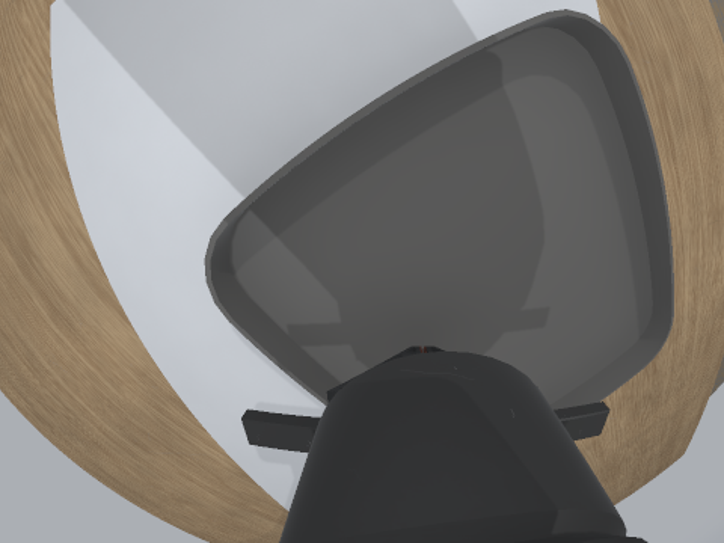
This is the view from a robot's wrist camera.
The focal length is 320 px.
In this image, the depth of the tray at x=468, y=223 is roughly 117 mm.
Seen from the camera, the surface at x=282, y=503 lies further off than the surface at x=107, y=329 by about 82 mm.
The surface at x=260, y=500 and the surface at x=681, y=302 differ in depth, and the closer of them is the surface at x=681, y=302.
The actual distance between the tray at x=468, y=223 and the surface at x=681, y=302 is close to 197 mm.
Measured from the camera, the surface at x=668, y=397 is 205 mm away.
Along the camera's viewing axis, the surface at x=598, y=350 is 152 mm out.
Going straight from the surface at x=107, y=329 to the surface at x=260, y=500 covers 201 mm.
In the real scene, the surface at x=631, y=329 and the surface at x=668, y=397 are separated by 192 mm, point to point.
